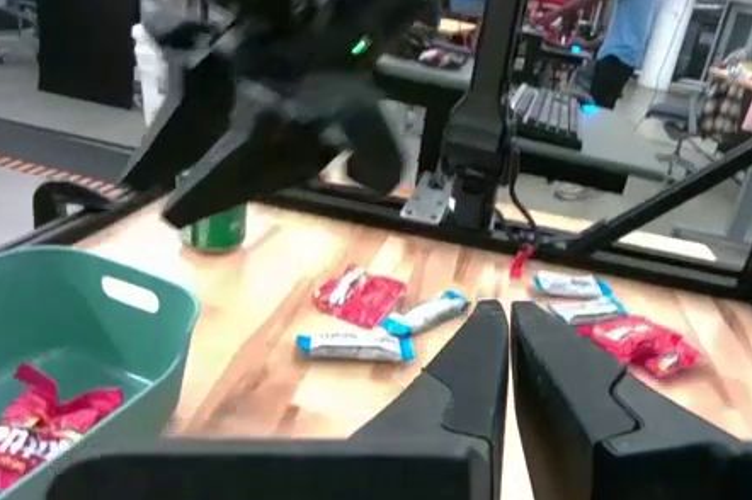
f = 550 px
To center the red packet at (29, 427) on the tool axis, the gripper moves 24.9cm left and 15.2cm down.
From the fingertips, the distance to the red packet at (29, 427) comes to 32.7cm.
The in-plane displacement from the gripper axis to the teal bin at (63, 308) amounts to 28.1cm left and 12.4cm down.
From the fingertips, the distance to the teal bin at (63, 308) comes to 38.6cm.
